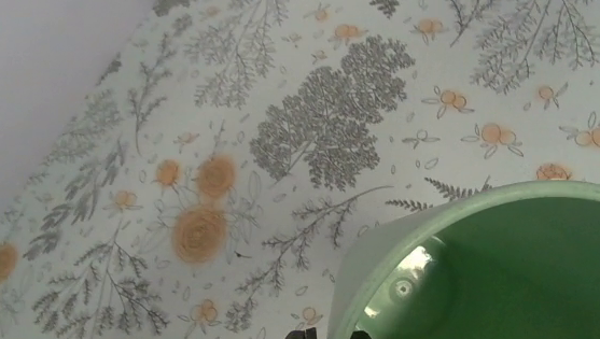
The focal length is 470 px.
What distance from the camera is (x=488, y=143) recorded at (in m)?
0.281

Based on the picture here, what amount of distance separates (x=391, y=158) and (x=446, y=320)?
0.437 feet

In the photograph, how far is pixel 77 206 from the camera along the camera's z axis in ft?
1.146

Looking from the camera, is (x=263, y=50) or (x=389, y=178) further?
(x=263, y=50)

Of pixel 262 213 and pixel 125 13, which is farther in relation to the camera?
pixel 125 13

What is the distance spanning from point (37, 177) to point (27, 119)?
0.149 ft

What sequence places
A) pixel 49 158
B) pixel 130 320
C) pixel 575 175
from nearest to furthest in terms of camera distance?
pixel 575 175, pixel 130 320, pixel 49 158

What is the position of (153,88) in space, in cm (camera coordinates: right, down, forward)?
(-11.5, -6.3, 37.6)

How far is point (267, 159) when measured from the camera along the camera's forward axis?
0.320 metres

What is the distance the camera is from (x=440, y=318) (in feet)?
0.601

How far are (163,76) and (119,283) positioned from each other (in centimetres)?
16.4

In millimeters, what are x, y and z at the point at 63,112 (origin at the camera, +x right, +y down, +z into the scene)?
(-189, -45, 380)

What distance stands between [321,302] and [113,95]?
24.2 centimetres

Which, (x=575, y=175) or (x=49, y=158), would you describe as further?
(x=49, y=158)

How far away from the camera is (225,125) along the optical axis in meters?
0.342

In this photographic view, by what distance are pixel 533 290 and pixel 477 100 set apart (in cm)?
18.0

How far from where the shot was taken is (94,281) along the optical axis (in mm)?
319

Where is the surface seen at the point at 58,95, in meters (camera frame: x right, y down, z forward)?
(-0.188, -0.058, 0.372)

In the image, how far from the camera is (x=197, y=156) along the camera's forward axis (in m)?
0.338

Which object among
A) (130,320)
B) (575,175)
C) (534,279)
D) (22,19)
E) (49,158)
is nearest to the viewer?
(534,279)

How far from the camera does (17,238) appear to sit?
1.156ft

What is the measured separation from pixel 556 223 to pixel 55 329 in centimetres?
31.7

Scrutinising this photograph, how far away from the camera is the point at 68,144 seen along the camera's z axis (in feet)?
1.236
